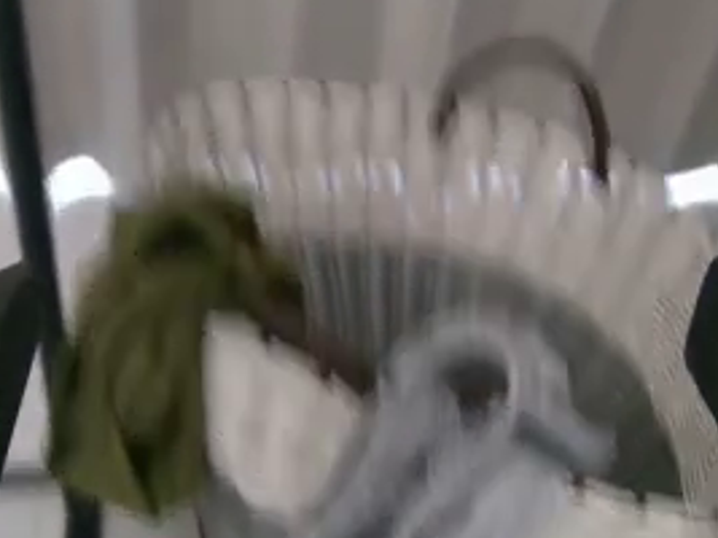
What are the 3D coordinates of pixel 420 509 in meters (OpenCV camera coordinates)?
(0.034, 0.134, 0.483)

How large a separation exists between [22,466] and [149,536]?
0.539ft

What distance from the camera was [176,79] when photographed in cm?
122.2

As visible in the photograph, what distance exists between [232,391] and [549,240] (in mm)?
335

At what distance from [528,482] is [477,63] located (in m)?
0.911

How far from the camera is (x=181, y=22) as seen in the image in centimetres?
118.0

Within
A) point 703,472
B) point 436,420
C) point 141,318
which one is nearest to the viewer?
point 436,420

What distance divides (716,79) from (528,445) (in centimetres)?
109.2

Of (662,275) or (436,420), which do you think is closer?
(436,420)

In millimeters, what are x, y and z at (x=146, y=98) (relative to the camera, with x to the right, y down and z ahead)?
(-298, -238, 1205)

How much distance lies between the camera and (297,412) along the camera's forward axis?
503 millimetres

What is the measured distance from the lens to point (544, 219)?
732 millimetres

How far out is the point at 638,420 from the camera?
710mm

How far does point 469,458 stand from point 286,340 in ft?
0.432

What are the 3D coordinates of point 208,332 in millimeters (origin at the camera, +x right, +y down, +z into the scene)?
(-90, 38, 510)

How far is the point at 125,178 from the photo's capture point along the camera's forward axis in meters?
1.286

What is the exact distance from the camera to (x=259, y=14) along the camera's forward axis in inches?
47.11

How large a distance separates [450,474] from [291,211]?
398 mm

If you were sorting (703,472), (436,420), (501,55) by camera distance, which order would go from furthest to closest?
(501,55) → (703,472) → (436,420)

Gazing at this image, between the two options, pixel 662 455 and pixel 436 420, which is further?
pixel 662 455

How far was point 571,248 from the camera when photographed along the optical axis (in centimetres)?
73.0

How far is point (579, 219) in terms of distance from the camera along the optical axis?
71.3 centimetres
